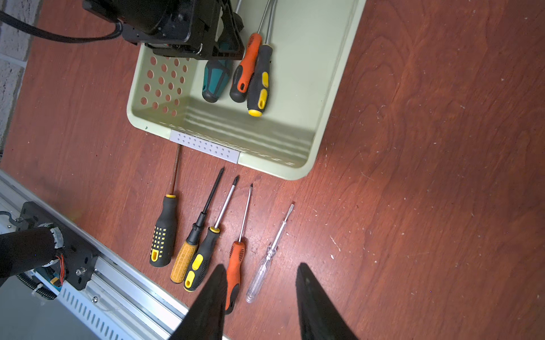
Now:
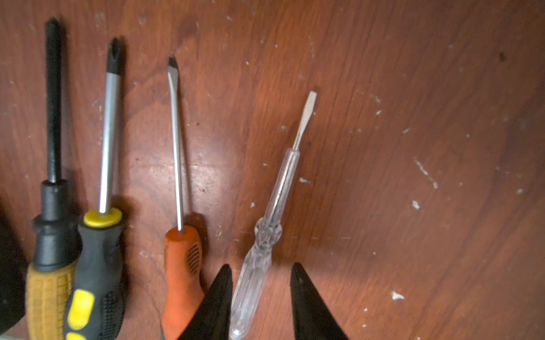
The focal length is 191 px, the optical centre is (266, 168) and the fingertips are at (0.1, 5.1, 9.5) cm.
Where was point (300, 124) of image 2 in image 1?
[287, 213]
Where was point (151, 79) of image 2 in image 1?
[244, 188]
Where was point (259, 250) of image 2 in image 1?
[266, 259]
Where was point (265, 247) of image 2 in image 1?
[268, 258]
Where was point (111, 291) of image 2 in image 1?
[207, 260]
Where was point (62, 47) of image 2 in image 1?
[222, 174]
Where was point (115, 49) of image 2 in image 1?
[236, 178]
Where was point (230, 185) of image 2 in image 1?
[260, 229]
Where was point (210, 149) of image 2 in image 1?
[256, 214]
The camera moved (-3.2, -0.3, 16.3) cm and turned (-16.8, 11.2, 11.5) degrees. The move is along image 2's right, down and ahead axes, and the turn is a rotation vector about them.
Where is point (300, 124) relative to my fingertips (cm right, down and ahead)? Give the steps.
Same point in image 1: (287, 213)
Lens distortion: small
Corrected for the turn = (287, 213) rotated by (16.8, -11.2, -11.5) degrees = (252, 155)
Shift in x = 252 - 300 = -48 px
Pixels from centre = 252 - 266 = -14 px
Depth = (focal length * move right - pixels from centre * move ahead) / shift = (191 * (-3.2) - (-14) * 16.3) / (-48) = (-611.2 - (-228.2)) / (-48) = -383 / (-48) = 8.0 cm
Right of the camera = (x - centre x) * depth / focal length = (300 - 266) * 8.0 / 191 = 1.4 cm
Down from the camera = (y - centre y) * depth / focal length = (124 - 168) * 8.0 / 191 = -1.8 cm
From the fingertips = (right, down, depth) - fingertips = (1.4, -1.8, 8.0) - (0.1, 5.1, 9.5) = (1.3, -6.9, -1.5) cm
Between the fingers? no
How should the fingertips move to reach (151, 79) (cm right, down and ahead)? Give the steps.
Same point in image 1: (244, 188)
Lens distortion: small, but non-square pixels can throw off triangulation
Depth: about 8.1 cm
Right of the camera: about -4.9 cm
Down from the camera: about -3.5 cm
From the fingertips = (right, down, depth) - fingertips = (-4.9, -3.5, 8.1) - (0.1, 5.1, 9.5) = (-5.0, -8.6, -1.4) cm
Between the fingers? no
